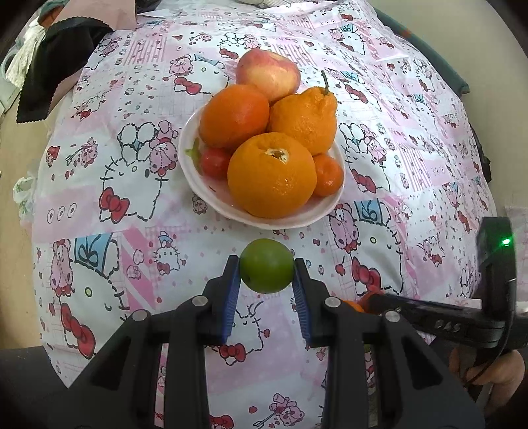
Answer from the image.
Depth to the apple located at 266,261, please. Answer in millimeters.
I'd estimate 107 millimeters.
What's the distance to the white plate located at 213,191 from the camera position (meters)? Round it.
The depth is 0.19 meters.
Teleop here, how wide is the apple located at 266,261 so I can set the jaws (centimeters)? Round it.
3 centimeters, roughly.
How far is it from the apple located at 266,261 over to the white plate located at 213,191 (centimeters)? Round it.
I get 11 centimeters.
